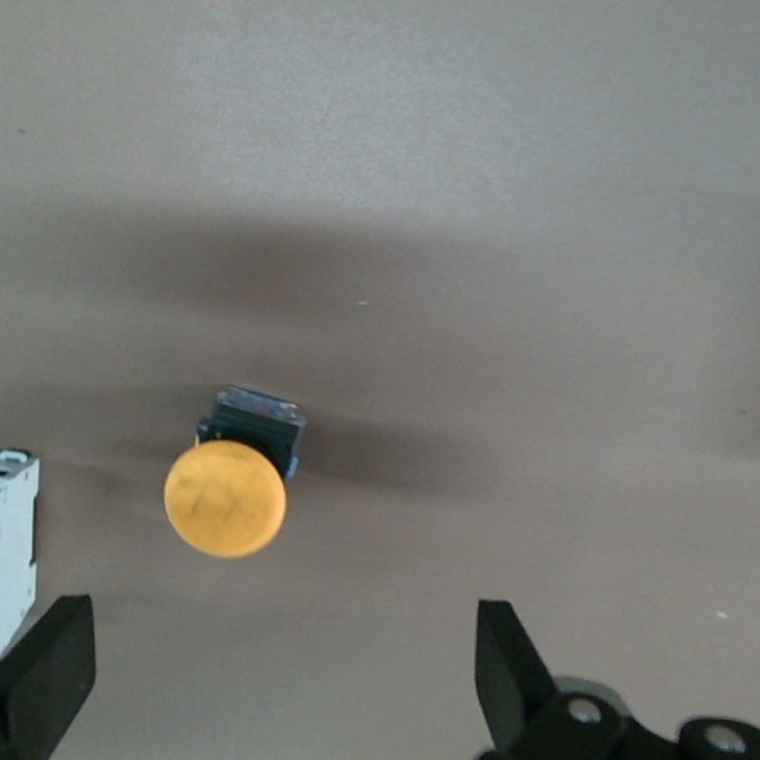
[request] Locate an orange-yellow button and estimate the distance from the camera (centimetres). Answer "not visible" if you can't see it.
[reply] (226, 497), 20.6 cm
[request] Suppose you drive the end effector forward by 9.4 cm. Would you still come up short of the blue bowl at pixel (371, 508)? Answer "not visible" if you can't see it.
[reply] not visible
